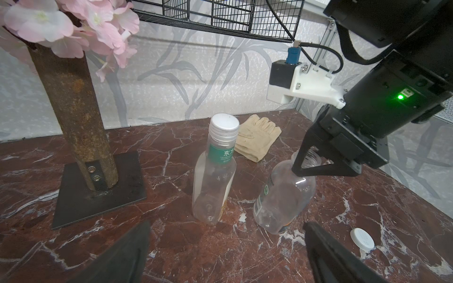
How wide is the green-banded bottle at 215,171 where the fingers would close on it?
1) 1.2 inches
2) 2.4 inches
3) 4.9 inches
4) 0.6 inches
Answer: 2
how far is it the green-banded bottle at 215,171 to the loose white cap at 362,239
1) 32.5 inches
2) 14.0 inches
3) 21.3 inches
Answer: 2
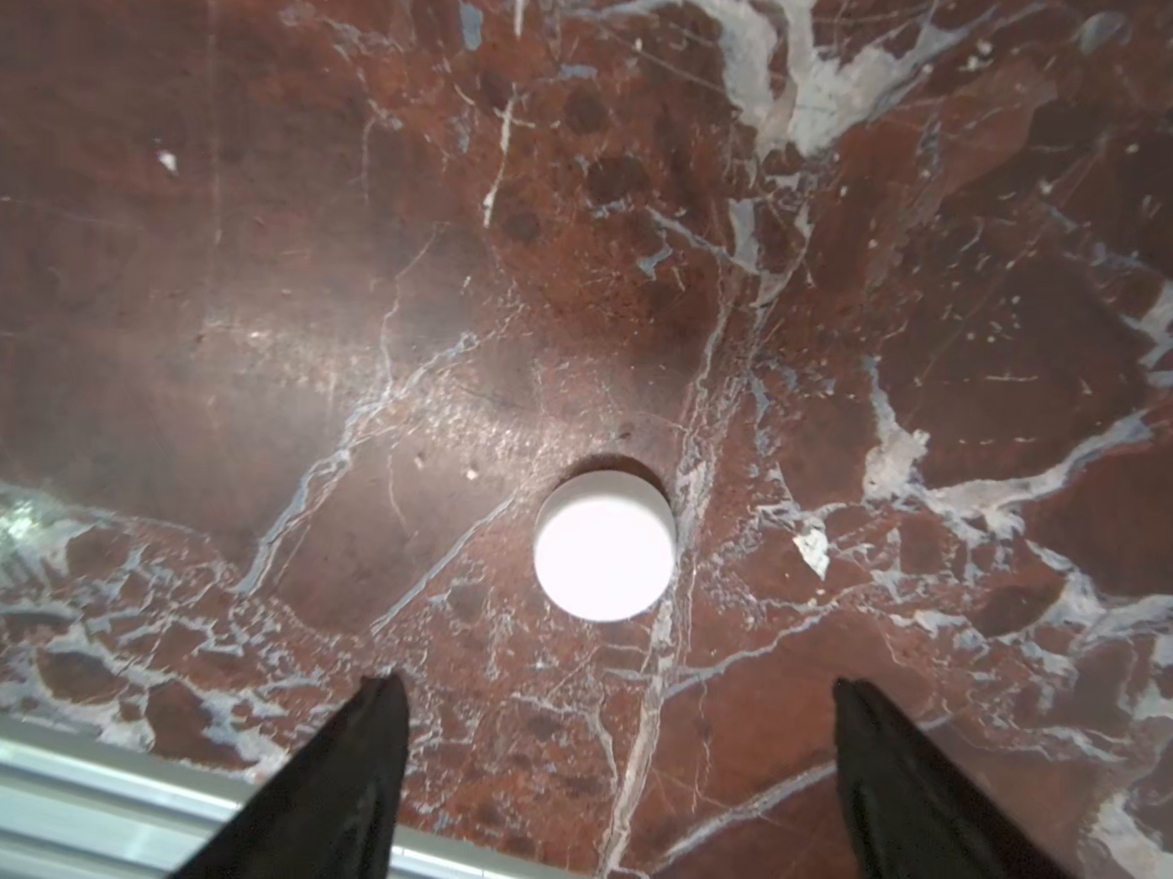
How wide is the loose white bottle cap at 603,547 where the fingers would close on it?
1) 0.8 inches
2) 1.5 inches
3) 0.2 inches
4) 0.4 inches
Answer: 2
